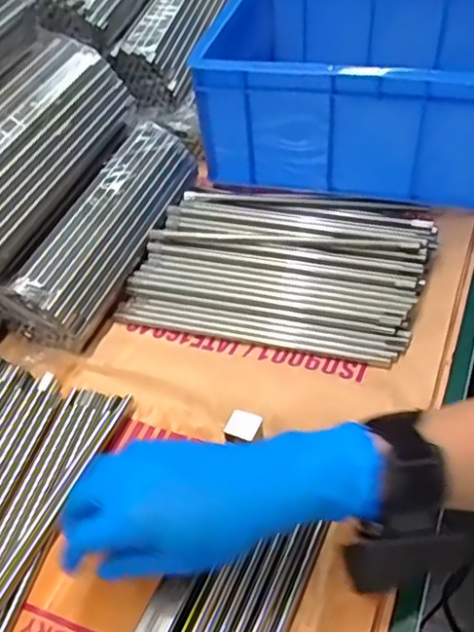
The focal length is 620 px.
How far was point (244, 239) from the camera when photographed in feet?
1.845

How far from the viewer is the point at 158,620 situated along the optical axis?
1.155ft

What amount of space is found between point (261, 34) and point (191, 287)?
14.26 inches

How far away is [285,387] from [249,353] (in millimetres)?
50

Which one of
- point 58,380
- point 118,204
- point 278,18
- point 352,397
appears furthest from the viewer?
point 278,18

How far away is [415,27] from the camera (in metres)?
0.722

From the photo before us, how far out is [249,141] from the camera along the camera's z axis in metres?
0.605

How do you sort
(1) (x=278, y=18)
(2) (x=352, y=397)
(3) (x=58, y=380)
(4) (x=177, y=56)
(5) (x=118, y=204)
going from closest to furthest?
(2) (x=352, y=397) → (3) (x=58, y=380) → (5) (x=118, y=204) → (4) (x=177, y=56) → (1) (x=278, y=18)

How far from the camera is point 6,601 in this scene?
1.252 feet

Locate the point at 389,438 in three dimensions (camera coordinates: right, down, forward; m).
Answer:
(0.083, 0.067, 0.331)

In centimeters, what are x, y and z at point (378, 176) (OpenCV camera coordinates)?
(13.5, -13.2, 60.4)

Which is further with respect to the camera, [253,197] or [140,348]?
[253,197]

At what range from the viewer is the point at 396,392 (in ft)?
1.493

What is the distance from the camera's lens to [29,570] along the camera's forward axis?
1.290ft

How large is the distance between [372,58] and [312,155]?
0.738 feet

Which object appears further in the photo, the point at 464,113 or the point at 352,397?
the point at 464,113

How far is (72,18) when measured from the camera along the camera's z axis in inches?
23.68

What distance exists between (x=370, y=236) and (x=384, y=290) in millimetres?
64

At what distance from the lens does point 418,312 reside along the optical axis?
51.2 centimetres

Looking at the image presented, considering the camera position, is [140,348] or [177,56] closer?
[140,348]

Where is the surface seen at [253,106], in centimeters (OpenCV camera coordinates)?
(1.5, -18.8, 57.2)

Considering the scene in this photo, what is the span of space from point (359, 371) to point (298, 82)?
9.88 inches

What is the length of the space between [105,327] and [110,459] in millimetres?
192
